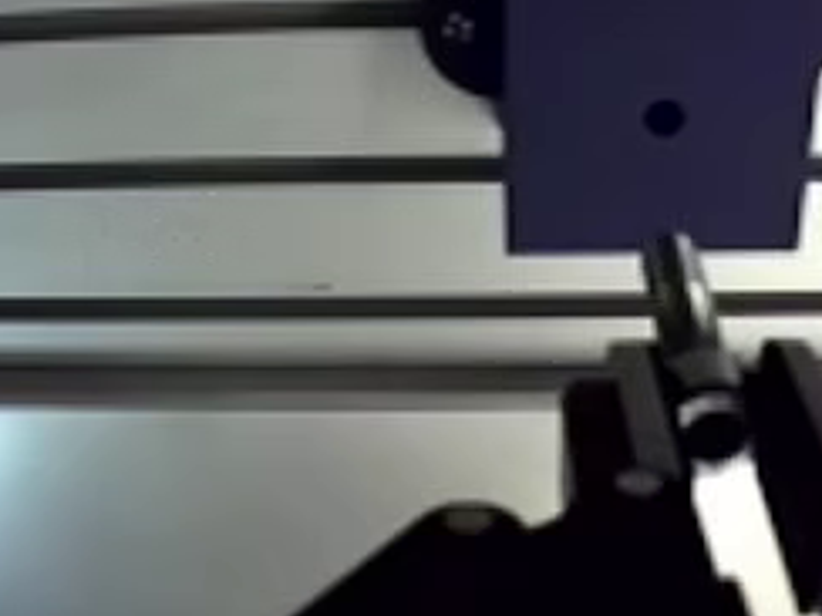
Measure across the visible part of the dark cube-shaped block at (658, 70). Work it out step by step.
Actual span ≈ 7.4 cm
Edges: (507, 70), (820, 70)
Span in pixels = 820 − 507 = 313 px
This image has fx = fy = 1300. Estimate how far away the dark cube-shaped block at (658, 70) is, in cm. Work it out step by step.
Distance from the camera = focal length × actual span ÷ span in pixels = 1300 × 7.4 ÷ 313 = 30.7 cm
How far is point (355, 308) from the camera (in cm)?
41.8
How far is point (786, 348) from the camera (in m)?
0.171
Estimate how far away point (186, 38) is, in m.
0.363
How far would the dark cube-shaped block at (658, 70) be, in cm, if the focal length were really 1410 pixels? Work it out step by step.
Distance from the camera = focal length × actual span ÷ span in pixels = 1410 × 7.4 ÷ 313 = 33.3 cm
